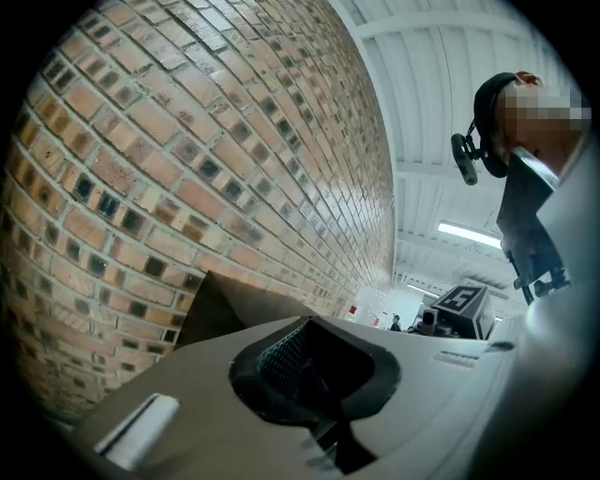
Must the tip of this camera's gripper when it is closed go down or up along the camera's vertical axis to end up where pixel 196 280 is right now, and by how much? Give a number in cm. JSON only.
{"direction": "down", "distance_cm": 4.7}

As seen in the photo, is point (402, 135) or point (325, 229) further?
point (402, 135)

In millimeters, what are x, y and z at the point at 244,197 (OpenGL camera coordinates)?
(-153, 111, -337)

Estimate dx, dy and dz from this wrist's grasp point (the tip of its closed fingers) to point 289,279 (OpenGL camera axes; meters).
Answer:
(-0.066, -0.102, -0.435)

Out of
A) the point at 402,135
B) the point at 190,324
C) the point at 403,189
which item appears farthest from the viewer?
the point at 403,189

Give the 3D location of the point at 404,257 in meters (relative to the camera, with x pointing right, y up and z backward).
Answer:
(3.012, -0.505, -3.710)

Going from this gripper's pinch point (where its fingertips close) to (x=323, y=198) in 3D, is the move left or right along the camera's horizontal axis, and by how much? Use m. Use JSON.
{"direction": "right", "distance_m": 0.075}

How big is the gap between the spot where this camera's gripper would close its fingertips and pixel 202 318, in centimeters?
27.7

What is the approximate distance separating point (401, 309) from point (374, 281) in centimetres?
350.4

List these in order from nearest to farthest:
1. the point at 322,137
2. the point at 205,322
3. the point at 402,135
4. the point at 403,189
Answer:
the point at 205,322 < the point at 322,137 < the point at 402,135 < the point at 403,189

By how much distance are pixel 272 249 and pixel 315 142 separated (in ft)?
1.35

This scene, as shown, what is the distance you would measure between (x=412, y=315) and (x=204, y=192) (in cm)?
576.1

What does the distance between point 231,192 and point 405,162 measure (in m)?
2.08

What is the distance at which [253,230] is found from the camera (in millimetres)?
383

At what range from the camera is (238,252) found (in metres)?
0.37

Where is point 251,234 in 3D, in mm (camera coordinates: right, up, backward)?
(-146, 16, -382)

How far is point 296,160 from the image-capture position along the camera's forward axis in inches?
16.52

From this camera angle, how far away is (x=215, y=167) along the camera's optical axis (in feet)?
0.87

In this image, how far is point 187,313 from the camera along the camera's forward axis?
27.4cm

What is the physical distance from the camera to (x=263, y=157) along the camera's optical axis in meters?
0.34

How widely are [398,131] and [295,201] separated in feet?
5.64

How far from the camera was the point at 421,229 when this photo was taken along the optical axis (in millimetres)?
2378

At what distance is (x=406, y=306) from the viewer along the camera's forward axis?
3919 mm

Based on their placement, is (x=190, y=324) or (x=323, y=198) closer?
(x=190, y=324)

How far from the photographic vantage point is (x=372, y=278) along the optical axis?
1759mm

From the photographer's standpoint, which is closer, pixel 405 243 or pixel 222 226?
pixel 222 226

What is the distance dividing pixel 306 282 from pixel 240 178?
500 mm
